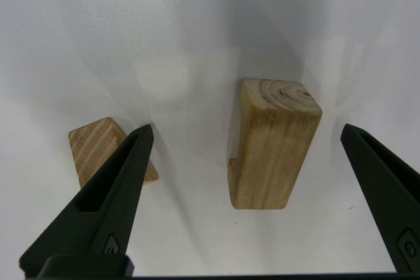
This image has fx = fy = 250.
Physically, the arched block at pixel (x=272, y=144) is about 6.6 centimeters in length.
The arched block at pixel (x=272, y=144) is roughly 3.0 centimeters across.
